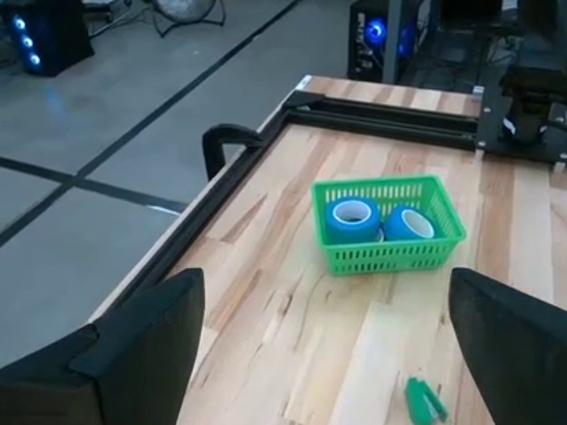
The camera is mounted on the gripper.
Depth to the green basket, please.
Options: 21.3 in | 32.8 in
21.3 in
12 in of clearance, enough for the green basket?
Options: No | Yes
Yes
